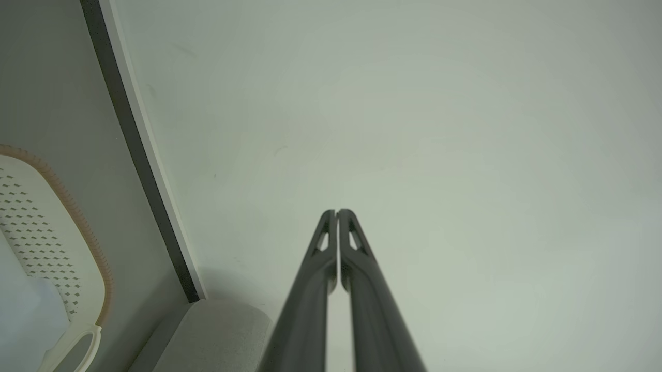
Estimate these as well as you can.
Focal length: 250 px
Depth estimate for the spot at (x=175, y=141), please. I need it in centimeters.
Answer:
59.3
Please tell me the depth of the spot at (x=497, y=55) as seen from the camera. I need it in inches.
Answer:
19.3
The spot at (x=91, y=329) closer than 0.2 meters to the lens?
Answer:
no
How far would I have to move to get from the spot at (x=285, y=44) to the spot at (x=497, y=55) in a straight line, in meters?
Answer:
0.423
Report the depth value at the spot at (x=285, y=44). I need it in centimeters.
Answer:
49.4
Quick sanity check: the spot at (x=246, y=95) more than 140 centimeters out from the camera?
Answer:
no
